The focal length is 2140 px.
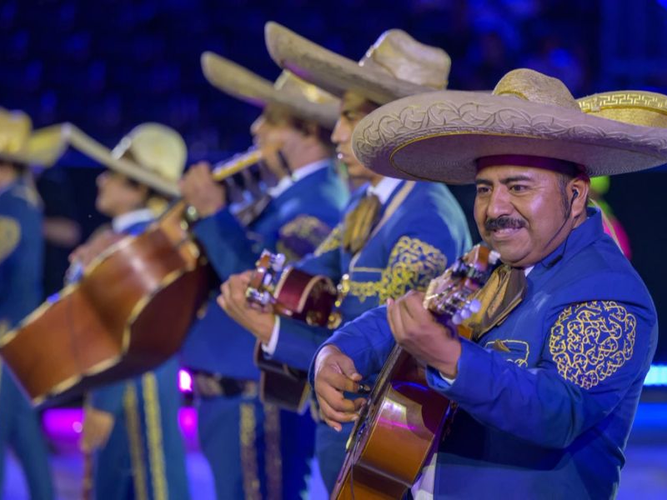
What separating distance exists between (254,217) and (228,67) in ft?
1.89

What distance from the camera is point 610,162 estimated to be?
3.78 meters

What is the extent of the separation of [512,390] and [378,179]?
2.66 meters

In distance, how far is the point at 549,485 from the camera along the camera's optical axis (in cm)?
355

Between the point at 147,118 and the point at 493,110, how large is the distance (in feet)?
44.6

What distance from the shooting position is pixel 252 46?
17.6 metres

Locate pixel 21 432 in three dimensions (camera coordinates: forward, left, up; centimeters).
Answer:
(955, 139, -81)

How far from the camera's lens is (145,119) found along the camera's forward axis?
16.9 m

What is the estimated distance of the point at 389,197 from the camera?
18.4ft

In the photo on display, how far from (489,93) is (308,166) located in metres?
3.62

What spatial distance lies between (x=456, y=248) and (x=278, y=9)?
12704mm

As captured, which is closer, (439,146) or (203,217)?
(439,146)

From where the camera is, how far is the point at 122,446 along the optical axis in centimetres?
827

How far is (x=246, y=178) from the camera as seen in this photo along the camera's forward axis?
22.8 ft

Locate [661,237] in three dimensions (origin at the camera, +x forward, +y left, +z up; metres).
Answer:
(14.83, -2.28, 0.09)

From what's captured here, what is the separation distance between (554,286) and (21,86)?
14250 mm

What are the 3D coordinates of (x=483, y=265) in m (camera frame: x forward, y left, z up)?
(2.98, -0.21, -0.02)

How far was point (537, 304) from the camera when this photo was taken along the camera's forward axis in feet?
11.8

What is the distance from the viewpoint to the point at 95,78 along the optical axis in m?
17.5

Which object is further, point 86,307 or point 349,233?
point 86,307

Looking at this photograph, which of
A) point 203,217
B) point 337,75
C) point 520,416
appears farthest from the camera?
point 203,217

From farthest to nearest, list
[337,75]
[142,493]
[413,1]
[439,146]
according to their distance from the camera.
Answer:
[413,1], [142,493], [337,75], [439,146]

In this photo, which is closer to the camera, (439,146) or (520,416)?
(520,416)
